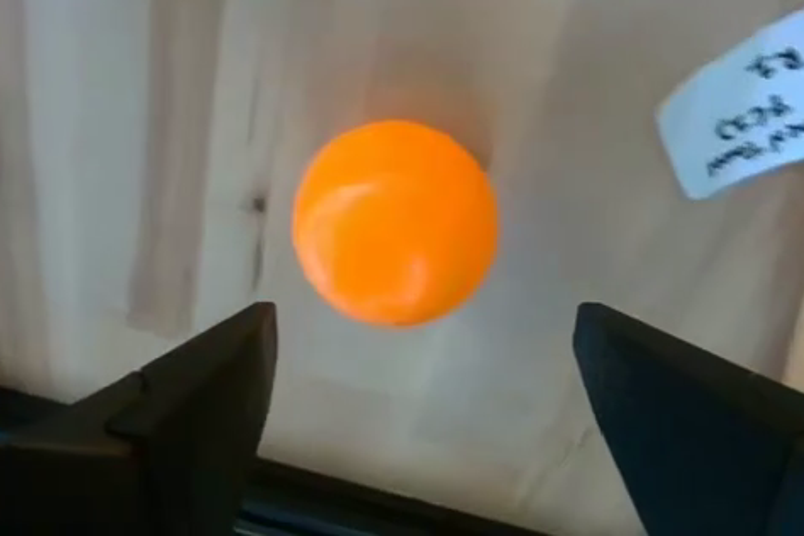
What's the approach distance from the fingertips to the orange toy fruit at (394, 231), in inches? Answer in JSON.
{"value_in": 0.8}
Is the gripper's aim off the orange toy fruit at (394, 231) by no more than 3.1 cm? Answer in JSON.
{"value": true}
